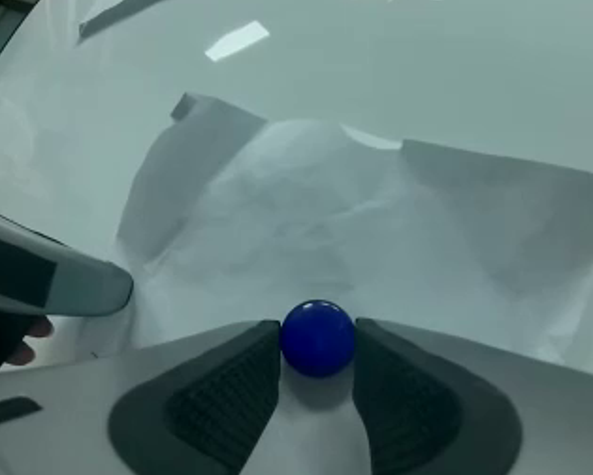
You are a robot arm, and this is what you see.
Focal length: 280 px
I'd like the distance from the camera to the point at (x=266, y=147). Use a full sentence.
The point at (x=266, y=147) appears at a camera distance of 134 millimeters.
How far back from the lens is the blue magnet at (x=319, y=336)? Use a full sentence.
Measured from the camera, the blue magnet at (x=319, y=336) is 113 millimeters away.
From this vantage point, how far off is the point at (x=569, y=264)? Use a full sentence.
The point at (x=569, y=264) is at a depth of 84 millimeters.
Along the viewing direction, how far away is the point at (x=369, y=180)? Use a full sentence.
The camera is separated from the point at (x=369, y=180) by 115 millimeters.
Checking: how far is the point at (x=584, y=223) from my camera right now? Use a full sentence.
From where the picture was taken, the point at (x=584, y=223) is about 82 millimeters away.
